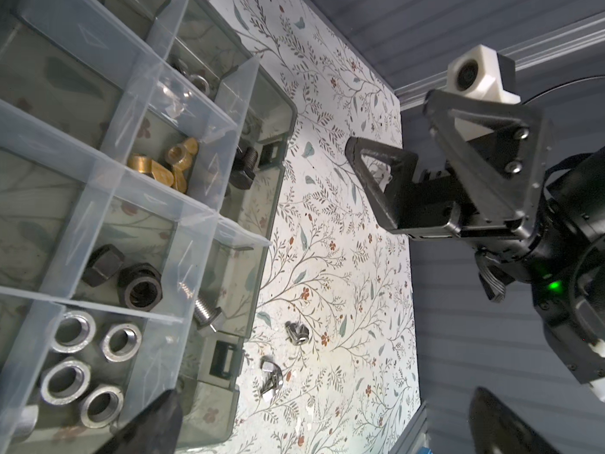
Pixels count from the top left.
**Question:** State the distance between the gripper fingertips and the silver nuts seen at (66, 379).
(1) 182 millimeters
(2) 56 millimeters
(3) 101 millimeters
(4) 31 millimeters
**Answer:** (1) 182 millimeters

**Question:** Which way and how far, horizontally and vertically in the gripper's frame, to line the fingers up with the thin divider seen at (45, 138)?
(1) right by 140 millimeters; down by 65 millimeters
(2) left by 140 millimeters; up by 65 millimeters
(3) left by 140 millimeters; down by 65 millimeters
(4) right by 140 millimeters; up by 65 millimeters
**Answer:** (2) left by 140 millimeters; up by 65 millimeters

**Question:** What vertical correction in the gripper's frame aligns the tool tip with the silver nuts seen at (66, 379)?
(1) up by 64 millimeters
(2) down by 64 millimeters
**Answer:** (2) down by 64 millimeters

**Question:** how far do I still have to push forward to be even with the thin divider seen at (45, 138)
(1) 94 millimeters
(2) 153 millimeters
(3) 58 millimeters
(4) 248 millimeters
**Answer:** (1) 94 millimeters

